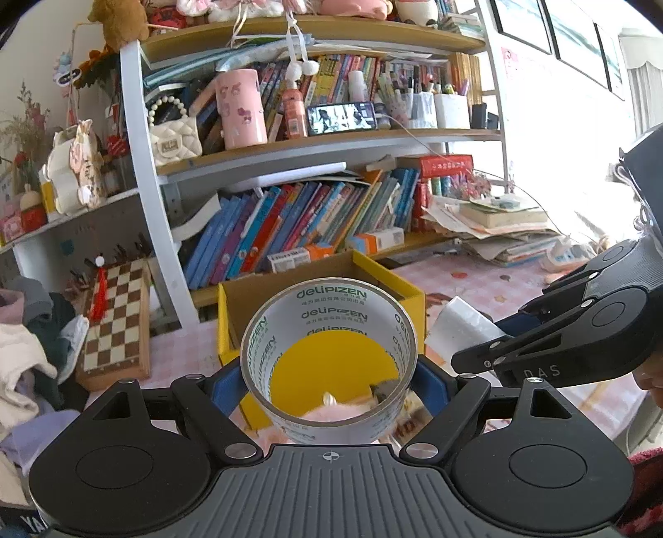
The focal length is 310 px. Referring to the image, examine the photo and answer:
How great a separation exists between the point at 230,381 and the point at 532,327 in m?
0.190

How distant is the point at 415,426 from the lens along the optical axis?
0.984 feet

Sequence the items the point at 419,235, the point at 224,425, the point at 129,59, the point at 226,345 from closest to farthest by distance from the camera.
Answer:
1. the point at 224,425
2. the point at 226,345
3. the point at 129,59
4. the point at 419,235

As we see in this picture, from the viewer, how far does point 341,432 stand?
106mm

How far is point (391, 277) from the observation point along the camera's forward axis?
41.2cm

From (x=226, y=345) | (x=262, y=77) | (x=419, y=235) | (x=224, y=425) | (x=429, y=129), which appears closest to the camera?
(x=224, y=425)

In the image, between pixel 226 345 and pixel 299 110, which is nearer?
pixel 226 345

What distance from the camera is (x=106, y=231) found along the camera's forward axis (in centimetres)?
70.7

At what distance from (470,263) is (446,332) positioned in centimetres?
56.2

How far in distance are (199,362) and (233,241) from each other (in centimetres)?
29.8

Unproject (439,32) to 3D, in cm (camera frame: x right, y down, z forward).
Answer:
(28.2, -67.2, 57.5)

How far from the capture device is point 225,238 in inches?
25.98

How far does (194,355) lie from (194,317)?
0.414 feet

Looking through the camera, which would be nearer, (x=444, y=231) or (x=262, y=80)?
(x=262, y=80)

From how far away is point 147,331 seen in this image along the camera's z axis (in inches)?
19.78

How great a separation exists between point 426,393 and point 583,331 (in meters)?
0.074

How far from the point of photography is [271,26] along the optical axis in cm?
46.4

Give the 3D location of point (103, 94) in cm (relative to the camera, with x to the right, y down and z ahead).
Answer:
(-58.7, -49.0, 51.1)

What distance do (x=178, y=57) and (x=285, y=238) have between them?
523 mm

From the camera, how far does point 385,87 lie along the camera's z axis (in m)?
0.630

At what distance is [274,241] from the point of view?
70.1 cm

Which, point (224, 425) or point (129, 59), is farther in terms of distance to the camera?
point (129, 59)

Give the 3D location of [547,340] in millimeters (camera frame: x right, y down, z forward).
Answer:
(99, 25, 117)
